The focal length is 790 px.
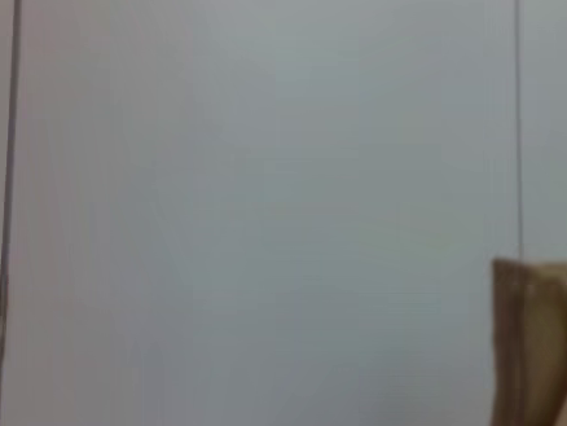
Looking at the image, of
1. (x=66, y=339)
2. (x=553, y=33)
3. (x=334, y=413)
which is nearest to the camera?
(x=66, y=339)

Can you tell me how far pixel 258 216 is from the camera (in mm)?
480

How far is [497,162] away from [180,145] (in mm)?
275

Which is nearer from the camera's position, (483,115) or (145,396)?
(145,396)

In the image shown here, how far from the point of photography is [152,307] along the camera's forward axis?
443 mm

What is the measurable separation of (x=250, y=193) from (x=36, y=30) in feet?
0.504

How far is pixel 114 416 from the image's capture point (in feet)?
1.419

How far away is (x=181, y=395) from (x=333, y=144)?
18.4 cm

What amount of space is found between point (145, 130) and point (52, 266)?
90 millimetres

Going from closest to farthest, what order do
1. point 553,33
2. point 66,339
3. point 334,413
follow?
point 66,339 → point 334,413 → point 553,33

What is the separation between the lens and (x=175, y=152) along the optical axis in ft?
1.469

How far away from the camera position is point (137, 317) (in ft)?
1.440

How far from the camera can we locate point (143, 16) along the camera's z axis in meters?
0.435

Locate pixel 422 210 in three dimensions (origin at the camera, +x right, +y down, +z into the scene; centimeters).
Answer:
(9.8, -0.2, 56.1)

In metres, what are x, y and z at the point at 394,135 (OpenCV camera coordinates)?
(0.077, -0.054, 0.546)

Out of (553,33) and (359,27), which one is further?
(553,33)

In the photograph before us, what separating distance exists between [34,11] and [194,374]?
0.220m

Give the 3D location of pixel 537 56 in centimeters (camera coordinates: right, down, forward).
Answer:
(20.6, -12.7, 64.4)

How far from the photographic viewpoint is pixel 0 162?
0.401 meters

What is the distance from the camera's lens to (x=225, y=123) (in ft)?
1.530

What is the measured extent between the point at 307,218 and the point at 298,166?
3.4 centimetres

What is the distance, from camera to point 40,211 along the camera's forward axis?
0.410 metres

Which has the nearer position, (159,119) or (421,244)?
(159,119)
